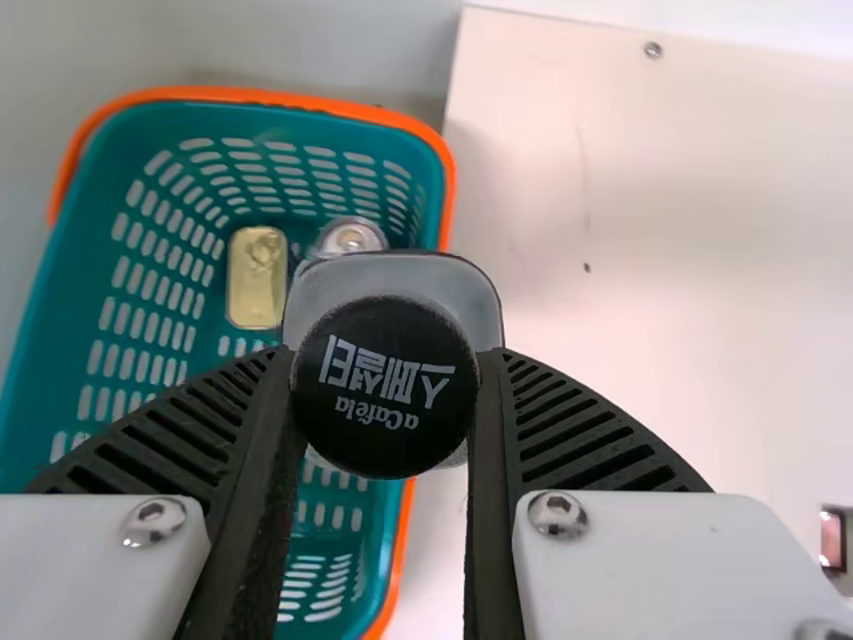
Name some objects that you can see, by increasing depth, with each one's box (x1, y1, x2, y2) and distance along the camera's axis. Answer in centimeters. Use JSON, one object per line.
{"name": "teal plastic basket", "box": [0, 92, 452, 639], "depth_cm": 41.6}
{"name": "yellow rectangular object", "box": [227, 227, 288, 329], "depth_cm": 49.1}

